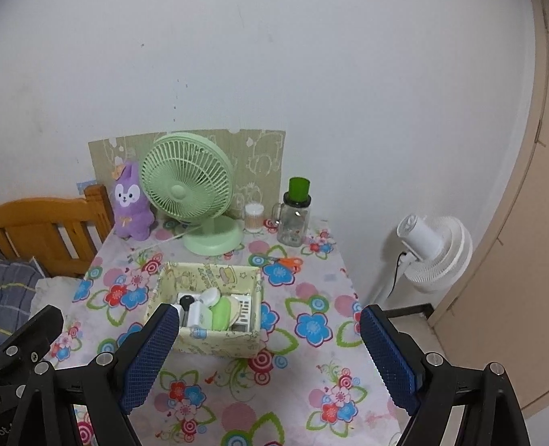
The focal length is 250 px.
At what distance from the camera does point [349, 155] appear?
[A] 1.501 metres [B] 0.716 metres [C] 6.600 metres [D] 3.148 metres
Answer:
[B]
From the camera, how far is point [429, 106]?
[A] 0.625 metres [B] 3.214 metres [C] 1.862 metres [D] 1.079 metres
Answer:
[A]
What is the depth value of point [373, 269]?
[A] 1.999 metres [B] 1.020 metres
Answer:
[B]
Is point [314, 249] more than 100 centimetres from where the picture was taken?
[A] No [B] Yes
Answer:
[A]
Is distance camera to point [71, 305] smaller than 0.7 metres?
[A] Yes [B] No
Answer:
[A]
